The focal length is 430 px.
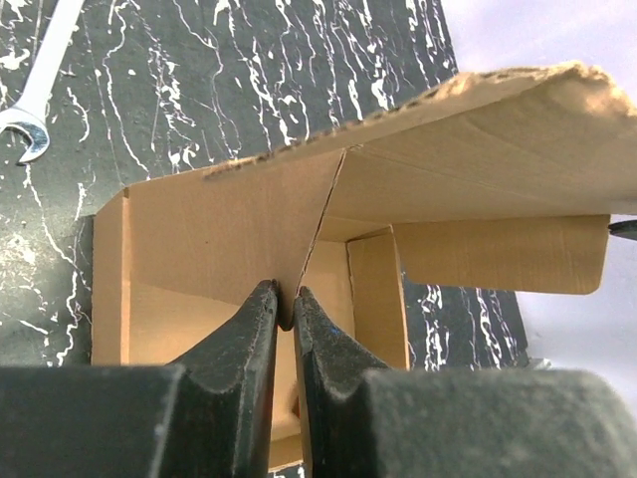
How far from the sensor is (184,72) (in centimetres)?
36.3

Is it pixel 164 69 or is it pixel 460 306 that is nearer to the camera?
pixel 164 69

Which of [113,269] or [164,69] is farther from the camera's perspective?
[164,69]

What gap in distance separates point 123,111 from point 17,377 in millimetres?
333

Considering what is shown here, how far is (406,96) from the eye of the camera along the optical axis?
1.963 ft

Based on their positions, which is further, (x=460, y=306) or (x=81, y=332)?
(x=460, y=306)

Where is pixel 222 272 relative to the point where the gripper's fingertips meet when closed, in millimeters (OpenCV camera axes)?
(-27, -6, 24)

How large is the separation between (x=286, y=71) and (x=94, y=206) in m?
0.250

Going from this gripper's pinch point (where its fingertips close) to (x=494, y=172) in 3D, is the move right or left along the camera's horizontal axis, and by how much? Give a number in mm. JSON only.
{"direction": "right", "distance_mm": 81}

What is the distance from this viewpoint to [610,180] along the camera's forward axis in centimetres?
17.9

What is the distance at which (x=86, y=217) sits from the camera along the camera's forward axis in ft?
0.945

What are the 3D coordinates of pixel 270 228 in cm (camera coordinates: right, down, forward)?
(-1.7, -0.4, 14.8)

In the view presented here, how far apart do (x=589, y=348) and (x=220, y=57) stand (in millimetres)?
686

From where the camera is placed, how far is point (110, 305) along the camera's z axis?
0.823 ft

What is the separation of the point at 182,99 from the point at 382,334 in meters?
0.280

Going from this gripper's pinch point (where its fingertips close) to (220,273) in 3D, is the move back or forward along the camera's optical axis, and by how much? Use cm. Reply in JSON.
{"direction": "forward", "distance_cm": 2.6}

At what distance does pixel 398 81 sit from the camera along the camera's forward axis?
0.592 meters

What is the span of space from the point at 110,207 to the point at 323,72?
315 millimetres

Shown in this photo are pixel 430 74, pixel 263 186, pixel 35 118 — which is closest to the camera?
pixel 263 186

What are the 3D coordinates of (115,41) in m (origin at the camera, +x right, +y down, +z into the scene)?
(-0.158, -0.154, 0.325)

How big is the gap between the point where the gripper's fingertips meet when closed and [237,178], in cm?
4.8

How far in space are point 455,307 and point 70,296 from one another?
0.474m

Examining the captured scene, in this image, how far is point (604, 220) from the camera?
0.952 ft

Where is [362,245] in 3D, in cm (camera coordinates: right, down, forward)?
(4.3, 0.6, 43.4)

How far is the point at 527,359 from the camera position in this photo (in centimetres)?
71.3

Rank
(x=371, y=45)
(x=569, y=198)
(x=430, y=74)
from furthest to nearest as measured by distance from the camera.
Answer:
(x=430, y=74) → (x=371, y=45) → (x=569, y=198)

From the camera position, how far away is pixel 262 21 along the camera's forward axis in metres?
0.437
